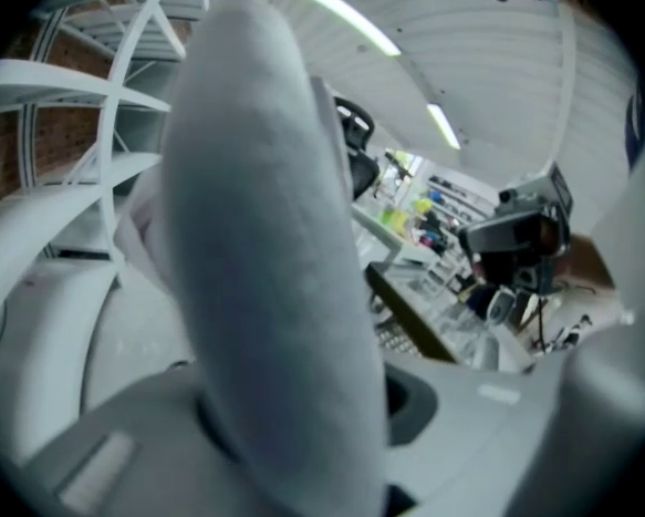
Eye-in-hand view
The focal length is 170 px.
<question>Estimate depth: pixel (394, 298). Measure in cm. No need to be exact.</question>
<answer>Roughly 51 cm.</answer>
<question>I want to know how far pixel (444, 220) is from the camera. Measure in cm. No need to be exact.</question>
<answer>Estimated at 329 cm.</answer>
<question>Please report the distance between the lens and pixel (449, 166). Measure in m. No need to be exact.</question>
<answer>Around 3.51 m.</answer>
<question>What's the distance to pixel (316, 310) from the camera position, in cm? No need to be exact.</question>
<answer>Estimated at 6 cm.</answer>
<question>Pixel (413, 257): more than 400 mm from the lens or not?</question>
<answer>yes</answer>
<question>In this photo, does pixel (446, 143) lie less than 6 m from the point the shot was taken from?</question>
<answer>yes</answer>
